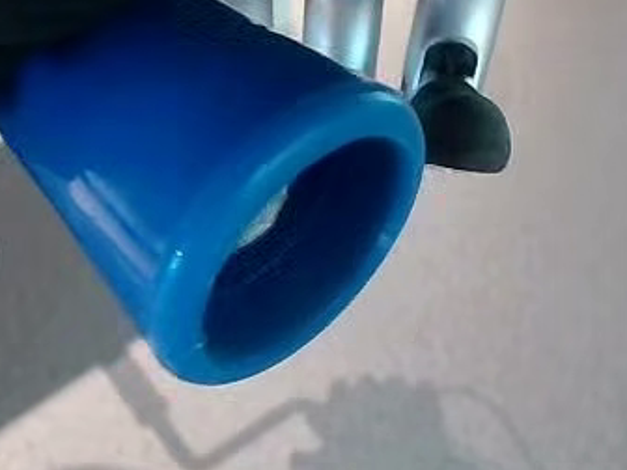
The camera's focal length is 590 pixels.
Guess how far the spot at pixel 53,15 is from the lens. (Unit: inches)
2.6 in.
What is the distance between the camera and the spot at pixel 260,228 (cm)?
9.4 cm.
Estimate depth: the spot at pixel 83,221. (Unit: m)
0.079 m.
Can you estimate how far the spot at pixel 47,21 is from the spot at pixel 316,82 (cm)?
3.4 cm.
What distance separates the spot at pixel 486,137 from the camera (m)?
0.135 m.
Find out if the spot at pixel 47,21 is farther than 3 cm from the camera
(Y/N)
Y.
